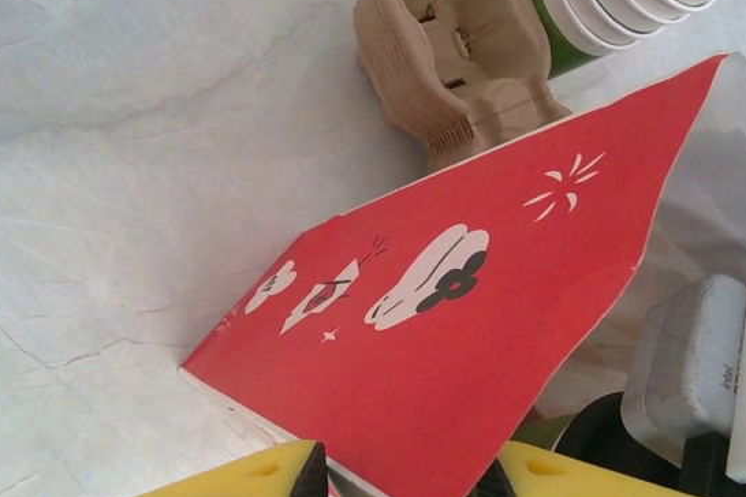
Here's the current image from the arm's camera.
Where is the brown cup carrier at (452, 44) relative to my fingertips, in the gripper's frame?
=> Right 3.6 cm, up 4.9 cm, forward 31.2 cm
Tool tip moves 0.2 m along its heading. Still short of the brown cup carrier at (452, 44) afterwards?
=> Yes
